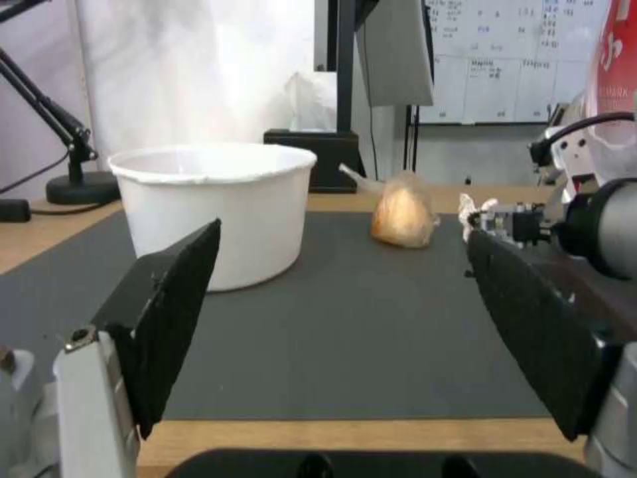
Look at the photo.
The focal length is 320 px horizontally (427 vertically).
Operator: How far away does point (123, 122) sit from the point where this was shot (millimetres)? Answer in a sentence.
Robot: Point (123, 122) is at a depth of 769 mm.
Operator: Which one is more in the foreground, point (391, 430) or point (204, 188)? Answer in a sentence.
Robot: Between point (204, 188) and point (391, 430), the nearer to the camera turns out to be point (391, 430).
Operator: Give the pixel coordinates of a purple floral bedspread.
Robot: I don't see a purple floral bedspread.
Operator: Tell me which of the crumpled white tissue at (465, 210) and point (488, 72) is more distant from the lens. Answer in a sentence.
Robot: Of the crumpled white tissue at (465, 210) and point (488, 72), the more distant from the viewpoint is point (488, 72).
